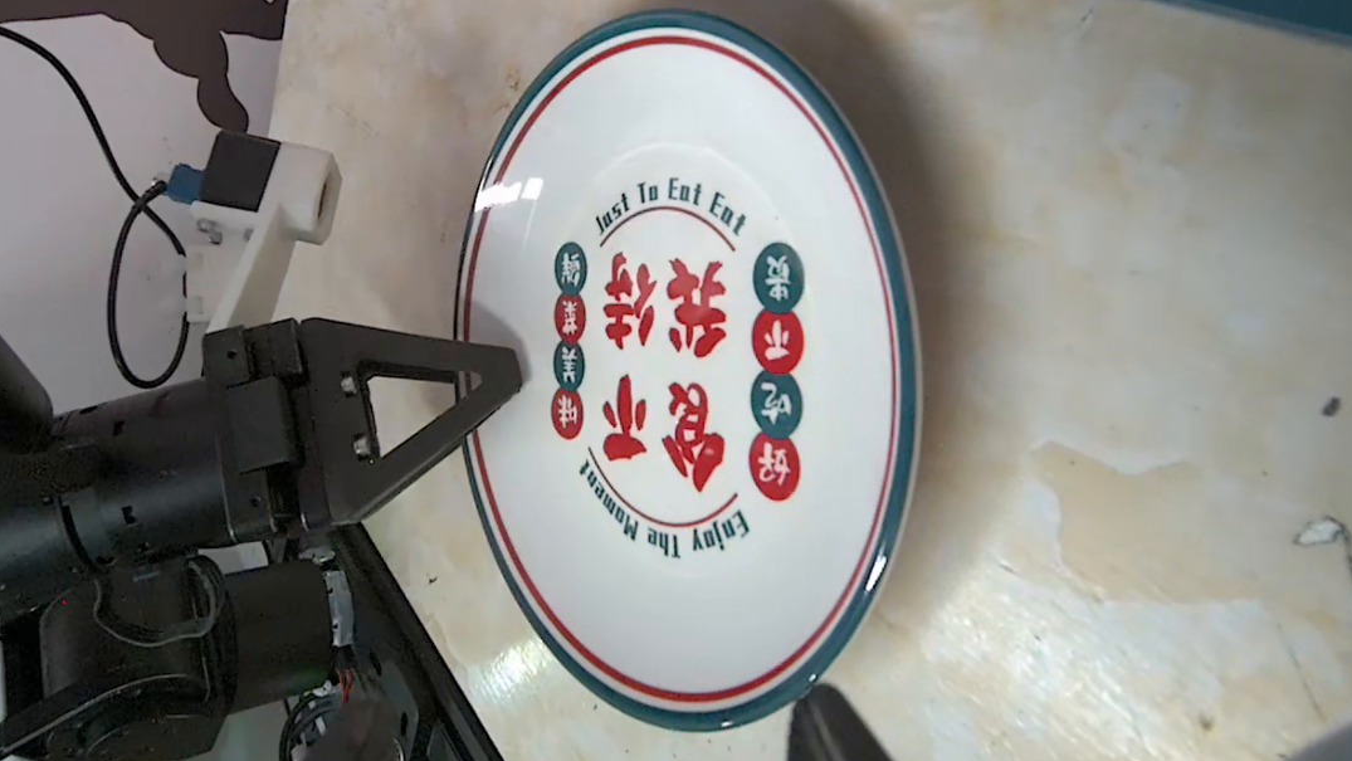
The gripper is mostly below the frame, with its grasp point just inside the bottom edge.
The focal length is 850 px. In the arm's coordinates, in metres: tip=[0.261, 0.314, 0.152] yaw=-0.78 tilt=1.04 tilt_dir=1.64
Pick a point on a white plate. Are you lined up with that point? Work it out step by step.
White plate: at (683, 262)
Going straight down, the gripper lands at: (1092, 569)
Error right in the image ≈ -0.108 m
Error up in the image ≈ 0.072 m
Image right, in the arm's axes = (cos(yaw), sin(yaw)) = (cos(-0.78), sin(-0.78)) = (0.711, -0.703)
Image up, in the arm's axes = (-sin(yaw), cos(yaw)) = (0.703, 0.711)
Move = error right · image right + error up · image up = -0.108 · (0.711, -0.703) + 0.072 · (0.703, 0.711) = (-0.026, 0.127) m
Goal = tip + move = (0.261, 0.314) + (-0.026, 0.127) = (0.235, 0.441) m
Length of the move = √((-0.026)² + 0.127²) = 0.130 m
Lined up (within 0.02 m)? 0.130 ≥ 0.02, so no
